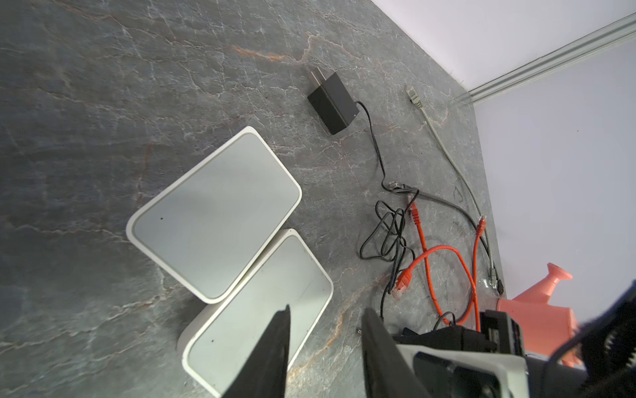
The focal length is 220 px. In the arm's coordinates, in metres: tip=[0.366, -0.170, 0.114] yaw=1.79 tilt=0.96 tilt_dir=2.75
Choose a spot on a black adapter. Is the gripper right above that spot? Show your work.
Black adapter: pixel (330, 98)
Where the gripper would land: (247, 301)
Gap right in the image: about 0.069 m
Gap up in the image: about 0.175 m
Image right, in the arm's axes = (cos(yaw), sin(yaw)) = (cos(1.79), sin(1.79)) = (-0.217, 0.976)
Image up, in the arm's axes = (-sin(yaw), cos(yaw)) = (-0.976, -0.217)
Move = gap right * image right + gap up * image up = 0.069 * (-0.217, 0.976) + 0.175 * (-0.976, -0.217) = (-0.186, 0.029) m
Target = tip + move = (0.366, -0.170) + (-0.186, 0.029) = (0.180, -0.141) m
Distance to move = sqrt((-0.186)^2 + 0.029^2) = 0.188 m
Lined up (within 0.02 m)? 0.188 >= 0.02, so no
